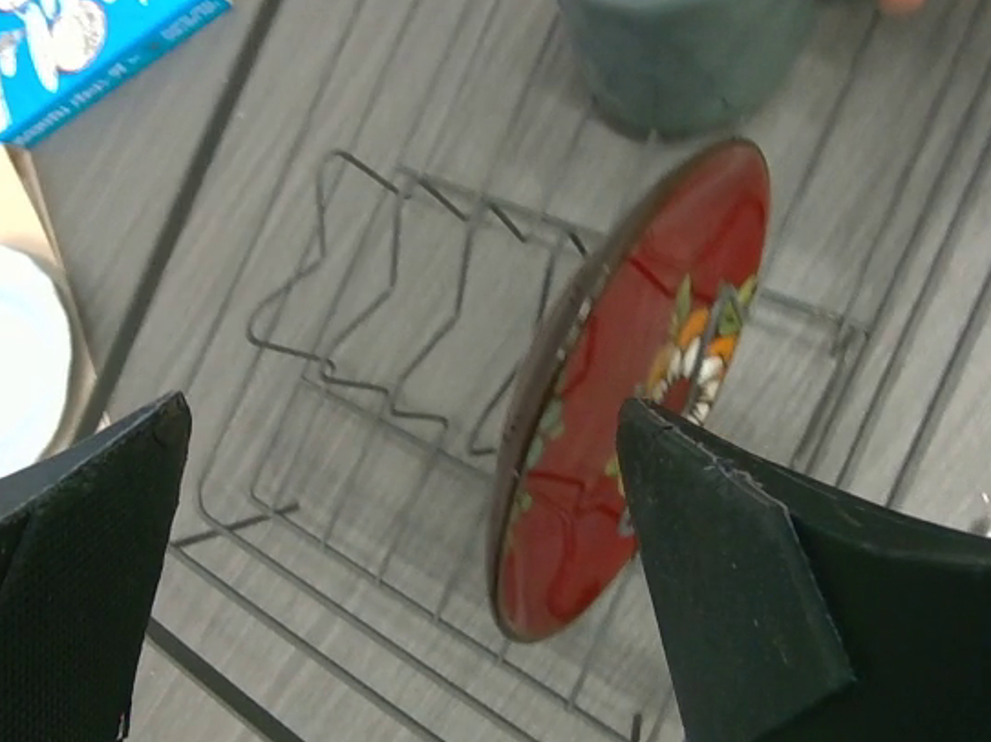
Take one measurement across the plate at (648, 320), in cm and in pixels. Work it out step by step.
True size ≈ 13.9 cm
Edge pixels: (494, 615), (745, 142)
Size in the image = √((745 - 494)² + (615 - 142)²) = 535 px
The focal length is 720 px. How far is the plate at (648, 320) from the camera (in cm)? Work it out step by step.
Depth = focal length · true size / size in the image = 720 · 13.9 / 535 = 18.7 cm
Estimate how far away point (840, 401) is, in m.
0.264
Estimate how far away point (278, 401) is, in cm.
36.0
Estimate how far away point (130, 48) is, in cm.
41.5
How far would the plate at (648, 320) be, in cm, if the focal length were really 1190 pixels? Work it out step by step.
Depth = focal length · true size / size in the image = 1190 · 13.9 / 535 = 30.9 cm
